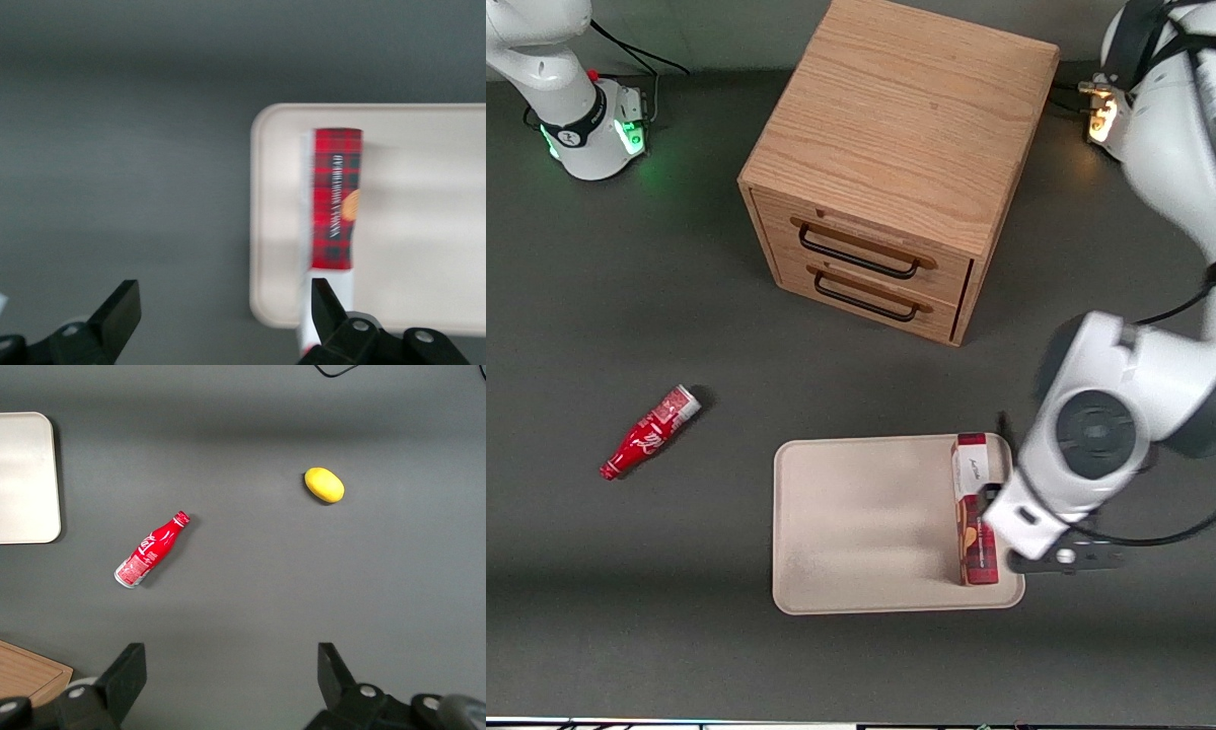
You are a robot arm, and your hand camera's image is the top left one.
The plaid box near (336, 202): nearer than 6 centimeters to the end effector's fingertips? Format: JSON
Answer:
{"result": false}
